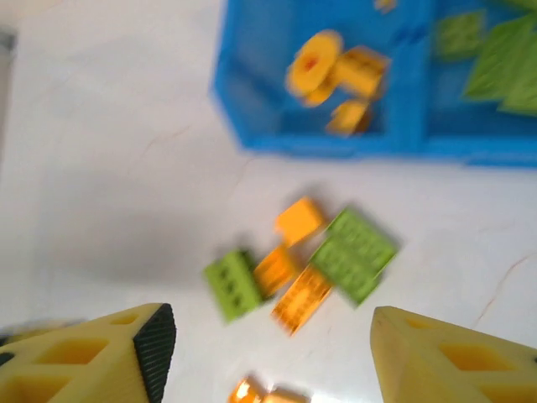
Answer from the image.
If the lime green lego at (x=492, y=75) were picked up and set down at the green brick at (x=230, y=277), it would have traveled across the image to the left.
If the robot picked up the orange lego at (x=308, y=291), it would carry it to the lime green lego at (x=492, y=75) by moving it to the right in the frame.
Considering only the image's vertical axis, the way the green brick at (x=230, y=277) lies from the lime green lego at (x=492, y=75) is down.
